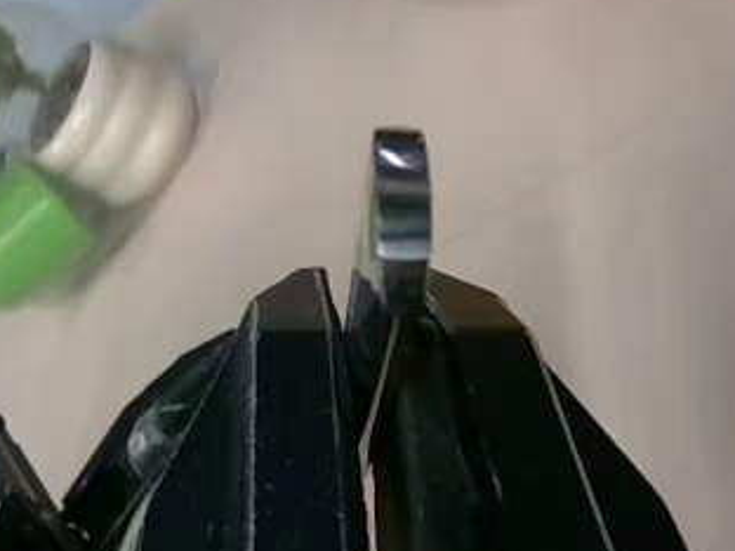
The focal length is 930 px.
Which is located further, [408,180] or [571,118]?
[571,118]

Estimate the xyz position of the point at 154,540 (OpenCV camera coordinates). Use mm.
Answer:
(-15, 18, 63)

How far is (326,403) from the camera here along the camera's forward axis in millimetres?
70

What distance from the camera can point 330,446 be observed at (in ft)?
0.22

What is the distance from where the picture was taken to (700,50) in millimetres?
305

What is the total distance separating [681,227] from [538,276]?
0.169 feet

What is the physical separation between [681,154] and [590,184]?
0.03m

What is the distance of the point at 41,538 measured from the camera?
0.25 metres

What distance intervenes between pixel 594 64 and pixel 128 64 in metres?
0.30

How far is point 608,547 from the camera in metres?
0.07

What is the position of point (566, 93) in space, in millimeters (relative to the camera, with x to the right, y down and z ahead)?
(72, -67, 342)

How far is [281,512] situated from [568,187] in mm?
277

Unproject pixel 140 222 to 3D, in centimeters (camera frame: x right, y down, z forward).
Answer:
(-14.3, -3.3, 57.2)

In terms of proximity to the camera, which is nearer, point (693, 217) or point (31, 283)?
point (693, 217)

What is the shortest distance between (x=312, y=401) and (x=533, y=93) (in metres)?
0.30

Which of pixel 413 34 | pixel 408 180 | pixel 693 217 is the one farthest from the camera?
pixel 413 34

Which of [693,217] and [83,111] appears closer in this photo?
[693,217]

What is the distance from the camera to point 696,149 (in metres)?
0.29

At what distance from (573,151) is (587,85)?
0.086ft

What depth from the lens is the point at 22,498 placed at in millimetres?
259

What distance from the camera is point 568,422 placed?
7.2cm

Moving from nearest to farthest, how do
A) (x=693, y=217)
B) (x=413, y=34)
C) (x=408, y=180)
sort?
1. (x=408, y=180)
2. (x=693, y=217)
3. (x=413, y=34)

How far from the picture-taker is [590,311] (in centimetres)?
30.0
